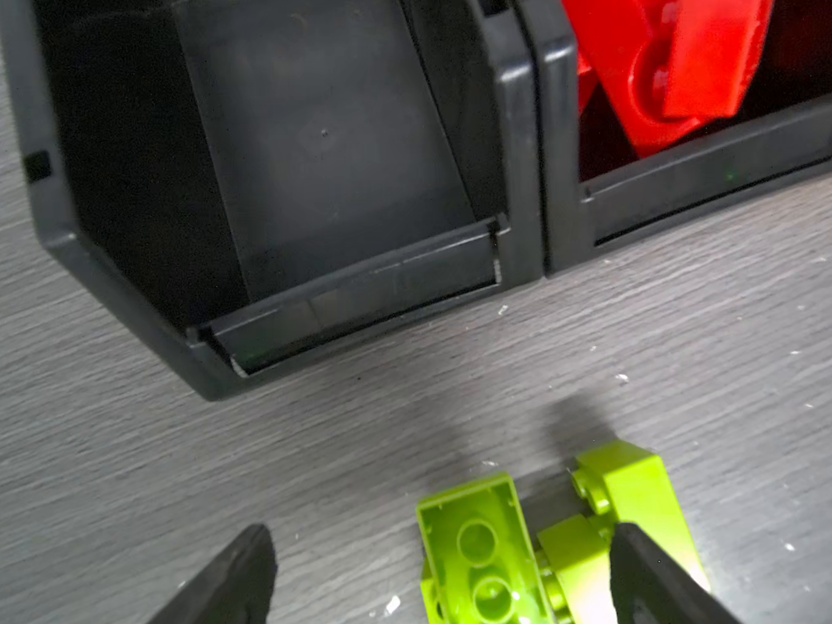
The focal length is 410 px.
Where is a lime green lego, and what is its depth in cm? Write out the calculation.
Location: (489, 613)
Edge pixels: (428, 614), (541, 584)
Size in pixels = √((541 - 428)² + (614 - 584)²) = 117 px
True size ≈ 3.9 cm
Distance = focal length · true size / size in pixels = 410 · 3.9 / 117 = 13.7 cm
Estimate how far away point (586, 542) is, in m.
0.137
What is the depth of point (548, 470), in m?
0.160
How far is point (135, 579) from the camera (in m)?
0.159
